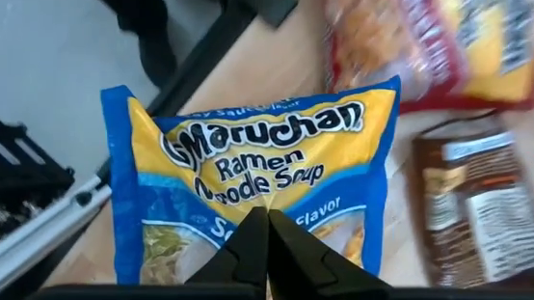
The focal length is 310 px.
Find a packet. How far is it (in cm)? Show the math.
Pixel: (288, 155)
Edge pixels: (111, 186), (385, 177)
Span in pixels = sqrt((385 - 111)**2 + (186 - 177)**2) = 274 px
Real span ~ 11.6 cm
Depth = focal length * real span / span in pixels = 310 * 11.6 / 274 = 13.1 cm
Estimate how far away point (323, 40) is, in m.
0.21
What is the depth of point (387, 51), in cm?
16.9
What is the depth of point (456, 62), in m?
0.16
